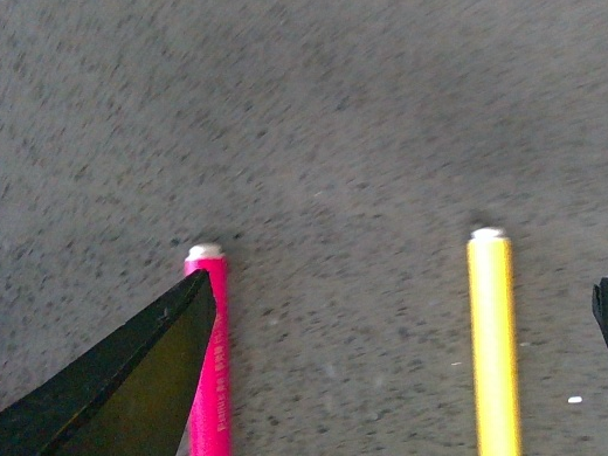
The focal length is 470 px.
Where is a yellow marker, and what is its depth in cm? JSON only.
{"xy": [489, 248], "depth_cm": 19.6}
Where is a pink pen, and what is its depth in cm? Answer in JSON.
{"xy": [211, 409], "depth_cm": 18.1}
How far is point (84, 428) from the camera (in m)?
0.061
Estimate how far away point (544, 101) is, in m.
0.222
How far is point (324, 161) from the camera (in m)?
0.212
